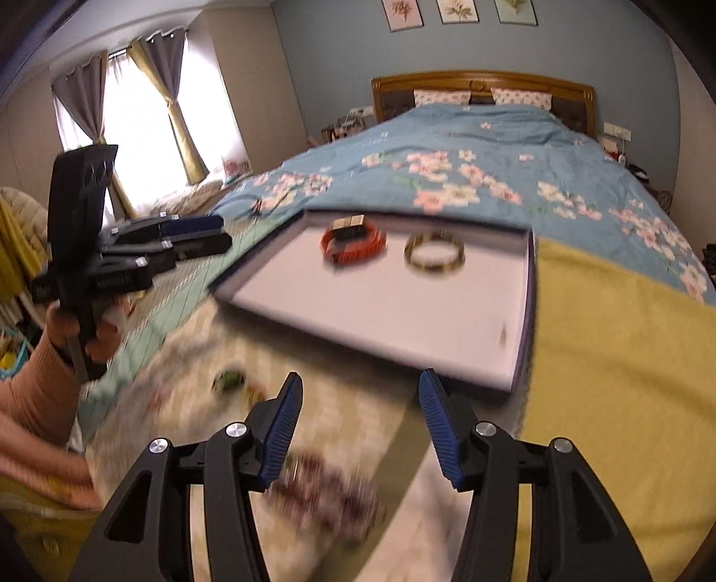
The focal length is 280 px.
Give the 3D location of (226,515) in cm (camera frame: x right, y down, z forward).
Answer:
(-2.9, 4.5, 4.2)

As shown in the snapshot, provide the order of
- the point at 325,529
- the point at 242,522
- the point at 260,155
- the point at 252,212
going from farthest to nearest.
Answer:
the point at 260,155, the point at 252,212, the point at 325,529, the point at 242,522

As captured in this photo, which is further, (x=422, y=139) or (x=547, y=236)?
(x=422, y=139)

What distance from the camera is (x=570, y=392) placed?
139mm

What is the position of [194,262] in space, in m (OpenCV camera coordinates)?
(-0.278, -0.081, 0.398)

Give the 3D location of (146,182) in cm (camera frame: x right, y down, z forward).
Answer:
(-186.2, -111.3, 166.9)

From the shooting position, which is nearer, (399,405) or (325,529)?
(325,529)

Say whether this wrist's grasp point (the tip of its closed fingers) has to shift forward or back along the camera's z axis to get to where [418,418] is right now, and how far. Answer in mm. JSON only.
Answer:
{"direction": "forward", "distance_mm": 29}

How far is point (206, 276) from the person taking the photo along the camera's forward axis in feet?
1.146

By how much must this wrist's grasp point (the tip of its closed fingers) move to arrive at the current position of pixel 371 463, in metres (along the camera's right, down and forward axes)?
(0.006, 0.053, 0.014)

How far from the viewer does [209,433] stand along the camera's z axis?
0.173 meters

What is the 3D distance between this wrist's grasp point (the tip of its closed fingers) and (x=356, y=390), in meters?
0.056

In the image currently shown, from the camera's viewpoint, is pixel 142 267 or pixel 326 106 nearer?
pixel 142 267

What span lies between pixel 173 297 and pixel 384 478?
1.181ft

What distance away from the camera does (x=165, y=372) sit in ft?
0.745

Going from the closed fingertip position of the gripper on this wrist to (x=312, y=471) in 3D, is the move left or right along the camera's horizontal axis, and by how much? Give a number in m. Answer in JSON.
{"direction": "left", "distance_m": 0.030}

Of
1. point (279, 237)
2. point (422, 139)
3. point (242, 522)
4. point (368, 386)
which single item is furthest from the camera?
point (422, 139)

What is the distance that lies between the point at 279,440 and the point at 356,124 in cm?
271.8

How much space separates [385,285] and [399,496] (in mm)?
179

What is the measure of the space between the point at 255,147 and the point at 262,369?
2.604 m

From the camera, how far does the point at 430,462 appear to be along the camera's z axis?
136 millimetres

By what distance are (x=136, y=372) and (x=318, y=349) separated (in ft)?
0.760

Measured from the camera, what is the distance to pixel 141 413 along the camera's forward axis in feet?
0.629

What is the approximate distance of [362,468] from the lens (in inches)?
5.58

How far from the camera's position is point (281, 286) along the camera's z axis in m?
0.286

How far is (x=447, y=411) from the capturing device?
0.280 feet

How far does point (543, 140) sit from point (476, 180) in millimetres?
1017
